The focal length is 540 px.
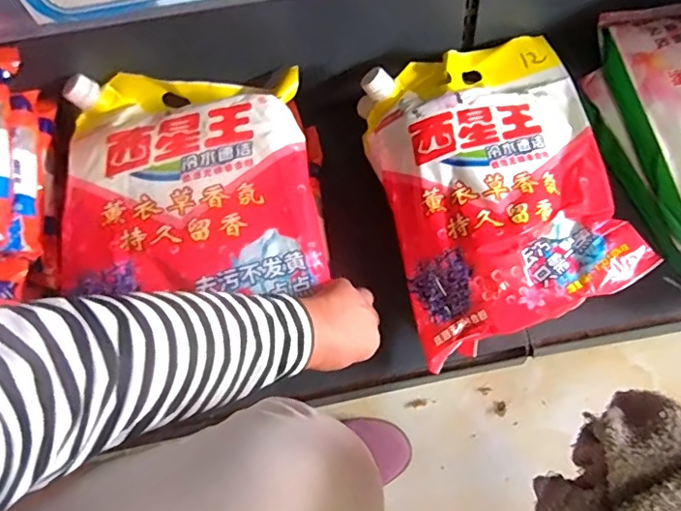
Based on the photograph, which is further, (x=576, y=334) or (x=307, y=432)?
(x=576, y=334)

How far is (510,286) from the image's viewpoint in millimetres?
498

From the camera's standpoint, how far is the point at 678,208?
0.526 metres

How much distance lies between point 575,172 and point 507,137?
8.3 centimetres

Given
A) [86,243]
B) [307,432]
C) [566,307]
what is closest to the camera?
[307,432]

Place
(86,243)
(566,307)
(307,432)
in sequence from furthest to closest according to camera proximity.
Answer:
(86,243) > (566,307) > (307,432)

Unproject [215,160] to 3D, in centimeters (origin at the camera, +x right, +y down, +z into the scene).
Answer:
(-12.4, -9.6, 56.6)

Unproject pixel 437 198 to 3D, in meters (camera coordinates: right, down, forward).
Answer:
(0.098, -0.057, 0.535)

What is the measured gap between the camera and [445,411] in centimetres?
71.1

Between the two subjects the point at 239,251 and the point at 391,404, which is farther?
the point at 391,404

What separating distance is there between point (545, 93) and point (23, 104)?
1.841 ft

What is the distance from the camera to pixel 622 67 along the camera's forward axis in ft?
1.868

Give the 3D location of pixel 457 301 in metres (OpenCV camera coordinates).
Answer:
(0.115, 0.045, 0.521)

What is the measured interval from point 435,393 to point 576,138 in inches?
14.58

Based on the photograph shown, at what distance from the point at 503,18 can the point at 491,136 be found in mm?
156

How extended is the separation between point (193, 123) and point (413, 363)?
34.1 cm

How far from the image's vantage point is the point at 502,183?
0.524 m

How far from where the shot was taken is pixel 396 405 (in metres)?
0.720

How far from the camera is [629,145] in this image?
0.577 m

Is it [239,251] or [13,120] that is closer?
[239,251]

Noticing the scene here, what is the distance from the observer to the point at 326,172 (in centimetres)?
109.4

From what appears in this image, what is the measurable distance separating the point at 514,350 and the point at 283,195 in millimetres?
298

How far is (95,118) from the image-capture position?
2.044ft
